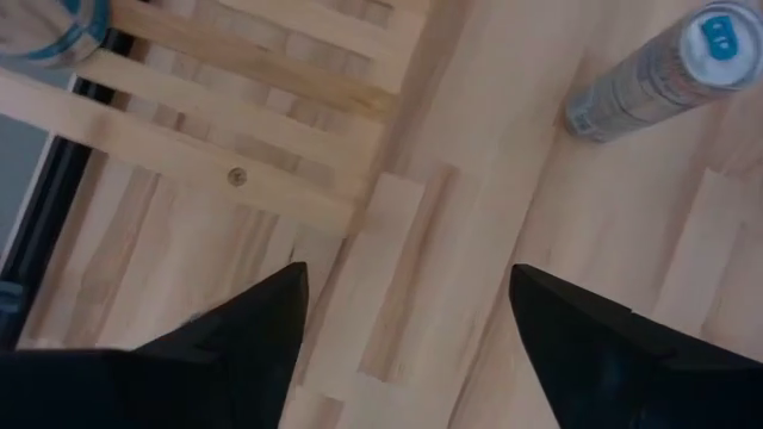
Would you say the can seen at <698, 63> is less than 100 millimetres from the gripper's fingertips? No.
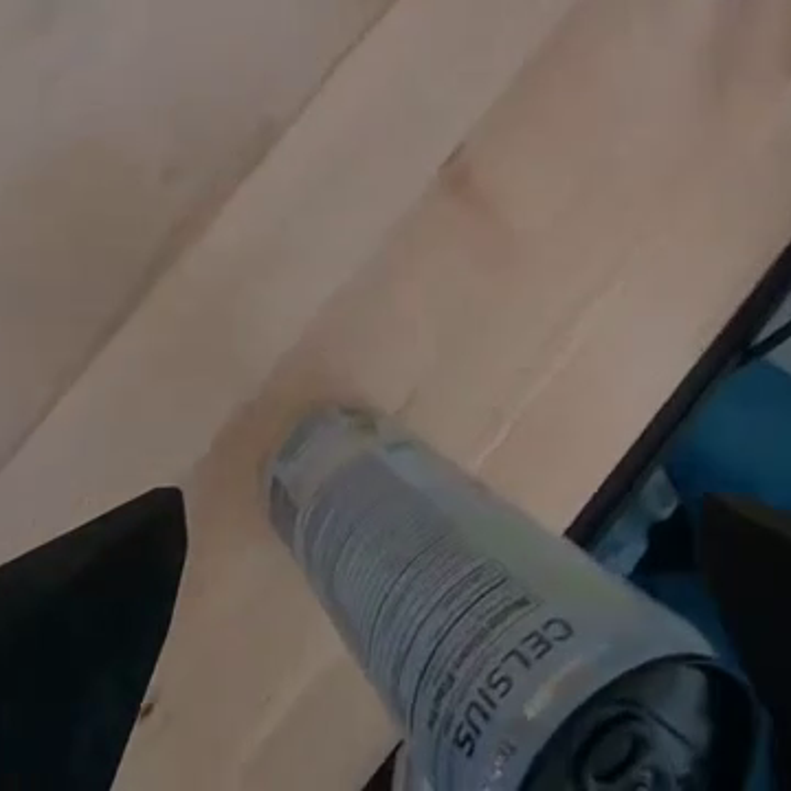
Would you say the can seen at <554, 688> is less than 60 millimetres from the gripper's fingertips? Yes.
